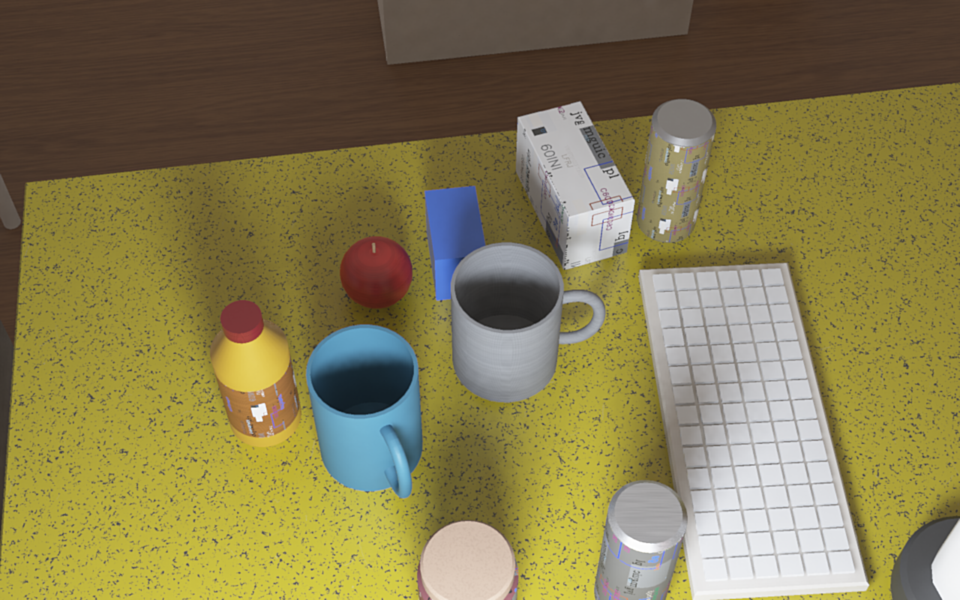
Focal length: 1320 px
Please tell me the depth of the mug at (x=363, y=387) as seen from the camera. (in mm) Roughly is fine.
Answer: Roughly 1057mm
Where along the depth axis is the bottle at (x=255, y=376), counting from the camera (mm)? Roughly is fine.
Answer: Roughly 977mm
Depth estimate for the can at (x=675, y=169), please. (in mm) Roughly is fine.
Answer: Roughly 1097mm
The surface at (x=378, y=293) is how far from the camera (mm)? Roughly is fine.
Answer: Roughly 1099mm
i need the depth for the surface at (x=946, y=418)
(in mm) Roughly is fine.
Answer: Roughly 1075mm
quick q: the surface at (x=743, y=479) under 1700mm from the cam?
Answer: Yes
If I'm looking through this camera, how far away is the surface at (x=601, y=508) (mm)? Roughly is fine.
Answer: Roughly 1025mm
From the can at (x=675, y=169), how far is the mug at (x=363, y=387) (mm)? Roughly is fine.
Answer: Roughly 314mm
